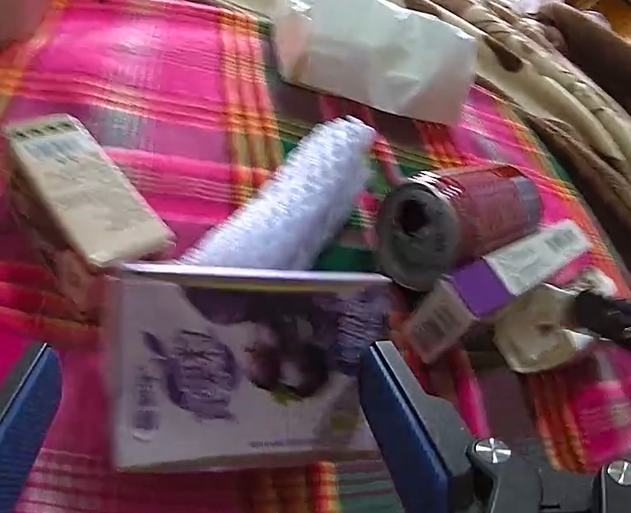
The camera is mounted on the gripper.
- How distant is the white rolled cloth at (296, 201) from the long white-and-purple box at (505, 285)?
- about 9.4cm
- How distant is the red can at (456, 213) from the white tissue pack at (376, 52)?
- about 15.2cm
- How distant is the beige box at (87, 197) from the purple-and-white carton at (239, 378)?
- about 7.8cm
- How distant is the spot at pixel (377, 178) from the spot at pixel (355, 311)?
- about 16.2cm
